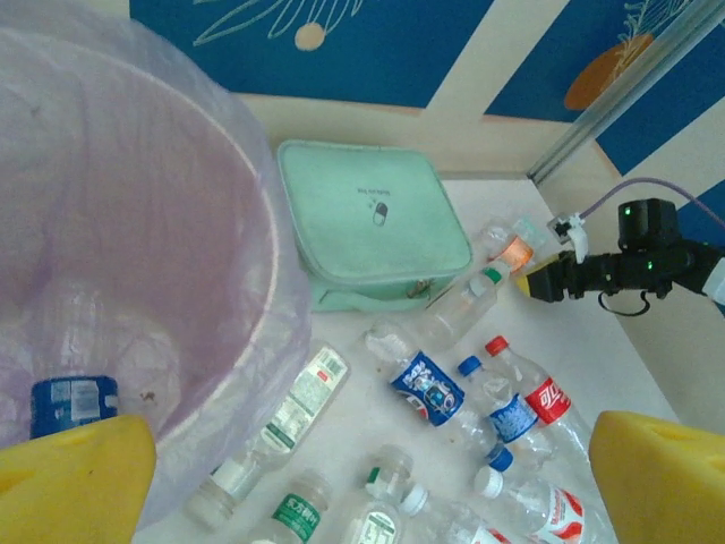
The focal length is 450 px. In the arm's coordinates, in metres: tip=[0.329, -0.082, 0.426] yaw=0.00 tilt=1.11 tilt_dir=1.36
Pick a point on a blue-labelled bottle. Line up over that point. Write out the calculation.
Blue-labelled bottle: at (73, 404)
Spot straight below the gripper: below the image
Offset right in the image ≈ -0.128 m
Offset up in the image ≈ 0.102 m
Image right, in the arm's axes = (cos(yaw), sin(yaw)) = (cos(0.00), sin(0.00)) = (1.000, 0.000)
Image up, in the arm's axes = (-sin(yaw), cos(yaw)) = (0.000, 1.000)
Move = offset right * image right + offset up * image up = -0.128 * (1.000, 0.000) + 0.102 * (0.000, 1.000) = (-0.128, 0.102) m
Target = tip + move = (0.329, -0.082) + (-0.128, 0.102) = (0.201, 0.020) m
Length of the move = sqrt((-0.128)^2 + 0.102^2) = 0.164 m
Lined up before moving (within 0.02 m)? 0.164 >= 0.02, so no
